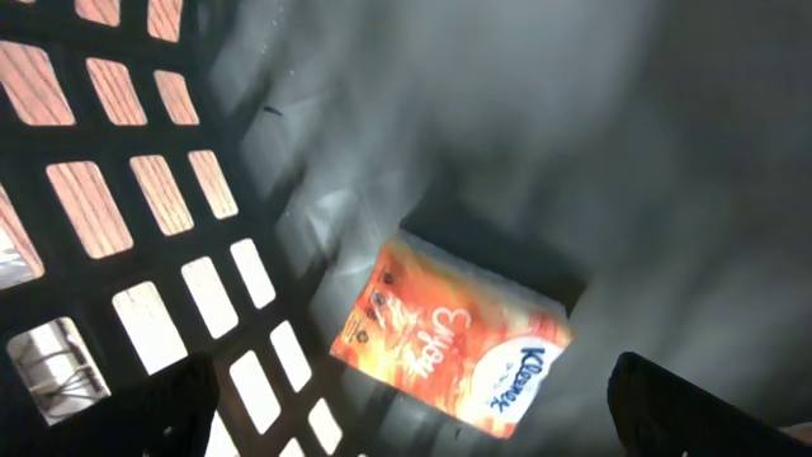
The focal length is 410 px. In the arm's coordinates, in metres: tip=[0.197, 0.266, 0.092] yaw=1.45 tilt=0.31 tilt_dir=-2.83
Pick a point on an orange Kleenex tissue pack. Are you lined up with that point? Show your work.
Orange Kleenex tissue pack: at (452, 337)
Spot straight below the gripper: (424, 304)
Gap right in the image: about 0.010 m
Gap up in the image: about -0.011 m
Image right, in the arm's axes = (cos(yaw), sin(yaw)) = (cos(1.45), sin(1.45)) = (0.121, 0.993)
Image up, in the arm's axes = (-sin(yaw), cos(yaw)) = (-0.993, 0.121)
Move = gap right * image right + gap up * image up = 0.010 * (0.121, 0.993) + (-0.011) * (-0.993, 0.121) = (0.012, 0.009) m
Goal = tip + move = (0.197, 0.266) + (0.012, 0.009) = (0.209, 0.275) m
Length of the move = sqrt(0.012^2 + 0.009^2) = 0.015 m
Lined up (within 0.02 m)? 0.015 < 0.02, so yes
